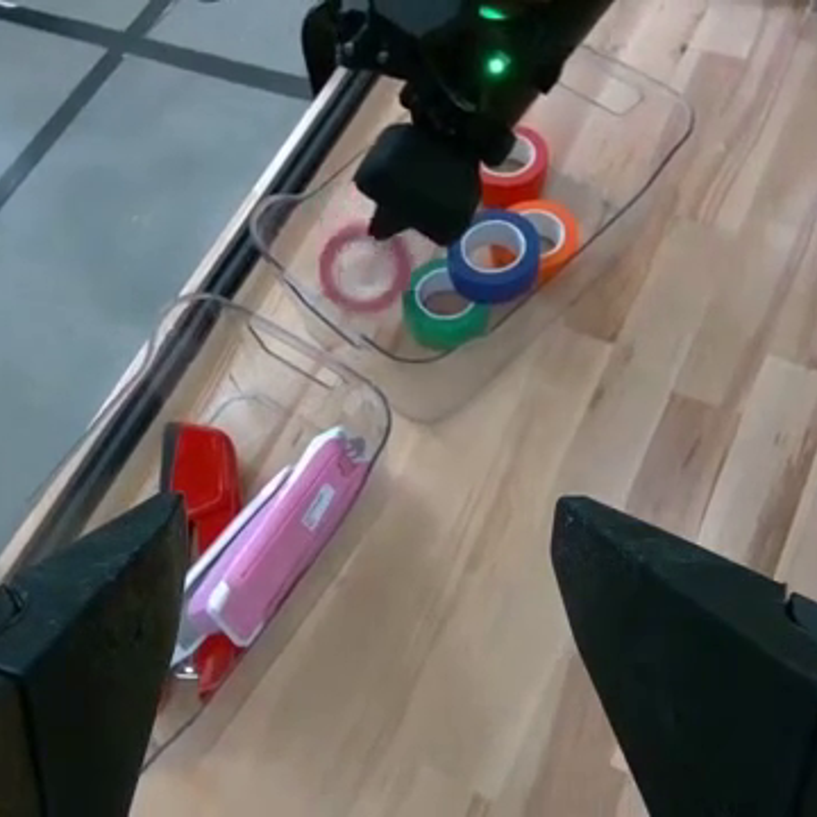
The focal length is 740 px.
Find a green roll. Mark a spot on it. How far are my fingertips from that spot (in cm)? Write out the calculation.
Where the fingertips would meet: at (374, 543), depth ~ 11.0 cm
Green roll: at (441, 330), depth ~ 50.5 cm
Ahead = object depth - fingertip depth = 50.5 - 11.0 = 39.5 cm
Right of the fingertips ~ 8.2 cm
Down from the fingertips ~ -7.7 cm
Straight-line distance = sqrt(ahead**2 + right**2 + down**2) = sqrt(39.5**2 + 8.2**2 + (-7.7)**2) = 41.1 cm
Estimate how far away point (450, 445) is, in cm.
49.1
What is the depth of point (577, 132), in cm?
58.4
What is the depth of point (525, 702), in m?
0.41
